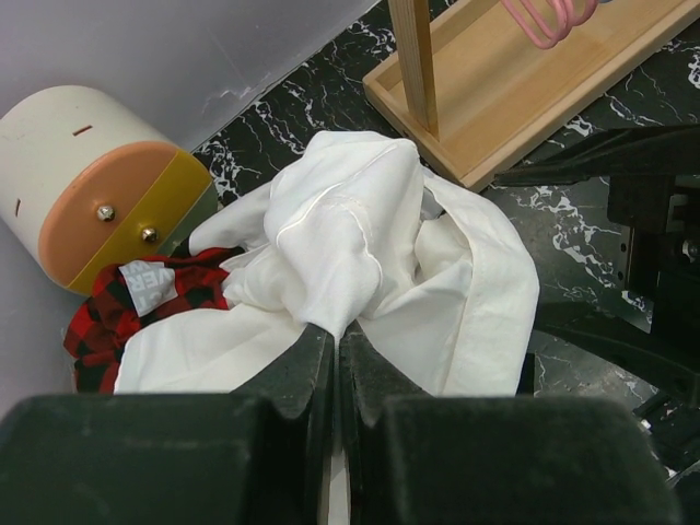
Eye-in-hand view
**Is the red-and-black plaid garment seen at (104, 312) at less than 0.2 metres from the camera? (Y/N)**
N

**Is point (277, 130) more remote from the camera than point (543, 352)? (Y/N)**
Y

**What's the camera depth reading for point (420, 132) (metres)?**
Estimated at 0.589 metres.

**What distance separates point (553, 102) from the camera (metres)?**
Maybe 0.602 metres.

**Depth reading at point (669, 62) (metres)?**
Maybe 0.583 metres.

